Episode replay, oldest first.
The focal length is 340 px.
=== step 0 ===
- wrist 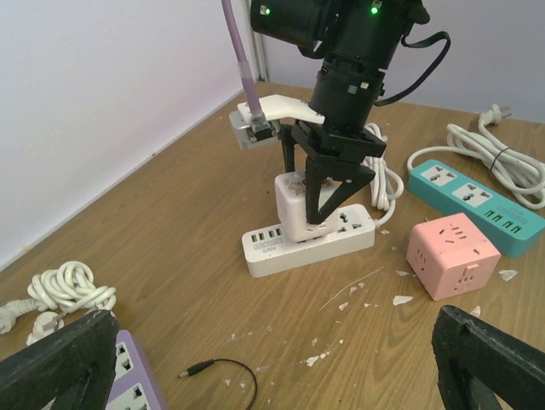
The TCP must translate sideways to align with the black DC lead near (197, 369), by 7.4 cm left.
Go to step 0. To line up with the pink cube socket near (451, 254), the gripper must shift right.
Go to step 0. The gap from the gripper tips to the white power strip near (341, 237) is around 30.3 cm.
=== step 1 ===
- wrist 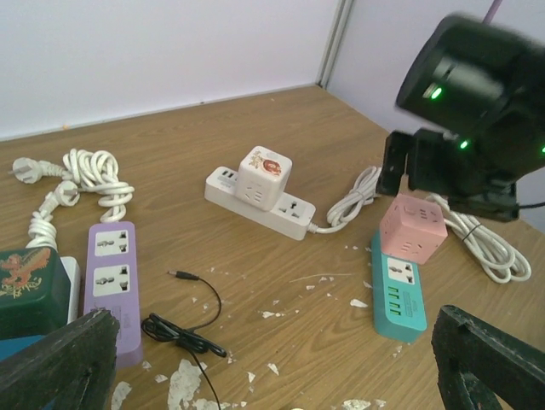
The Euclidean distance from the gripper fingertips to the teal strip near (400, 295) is 34.2 cm.
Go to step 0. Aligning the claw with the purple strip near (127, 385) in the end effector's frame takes 13.1 cm left and 20.2 cm down.
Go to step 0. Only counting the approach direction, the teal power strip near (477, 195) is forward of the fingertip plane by 30.1 cm.
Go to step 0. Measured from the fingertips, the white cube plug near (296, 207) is 24.7 cm away.
